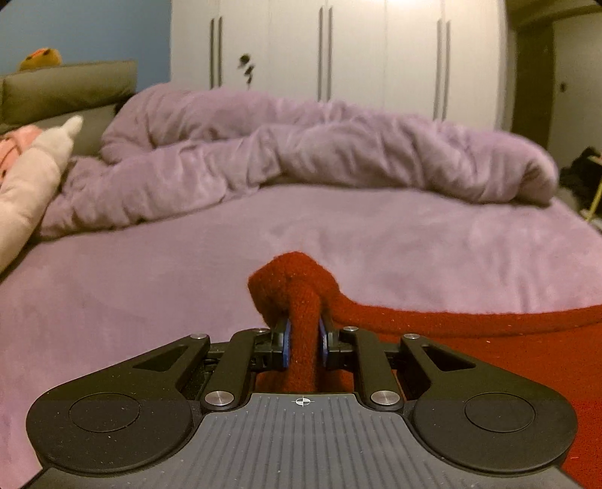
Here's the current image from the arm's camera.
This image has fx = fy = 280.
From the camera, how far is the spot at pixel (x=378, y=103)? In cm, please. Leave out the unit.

164.4

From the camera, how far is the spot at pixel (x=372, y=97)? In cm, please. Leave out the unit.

162.8

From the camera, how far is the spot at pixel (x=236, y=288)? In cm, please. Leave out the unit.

33.0

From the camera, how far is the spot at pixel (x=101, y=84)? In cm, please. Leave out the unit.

90.2

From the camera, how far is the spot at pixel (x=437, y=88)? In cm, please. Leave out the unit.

148.6

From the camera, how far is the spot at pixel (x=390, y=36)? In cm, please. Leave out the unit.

136.8

